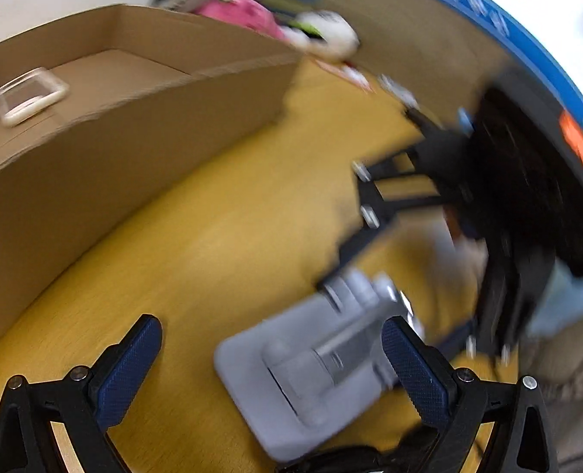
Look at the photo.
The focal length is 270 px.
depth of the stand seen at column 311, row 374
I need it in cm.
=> 10.6 cm
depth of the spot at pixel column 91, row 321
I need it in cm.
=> 9.8 cm
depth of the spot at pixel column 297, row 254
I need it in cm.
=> 16.7 cm
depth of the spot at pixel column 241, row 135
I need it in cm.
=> 20.7 cm
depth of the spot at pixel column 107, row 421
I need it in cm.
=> 4.9 cm
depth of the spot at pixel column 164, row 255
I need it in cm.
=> 13.4 cm
